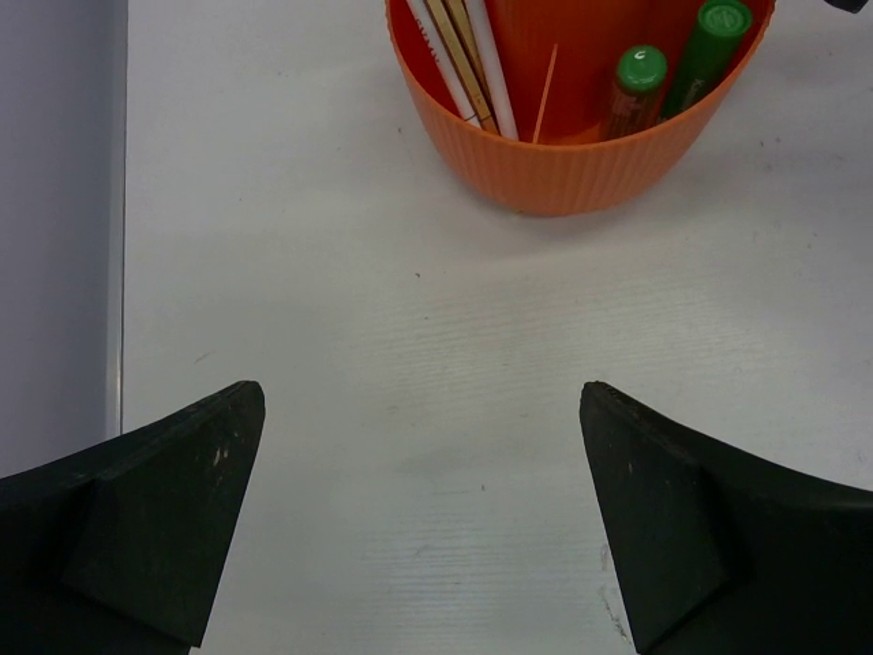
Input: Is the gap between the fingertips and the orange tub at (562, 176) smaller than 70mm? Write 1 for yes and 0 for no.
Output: 0
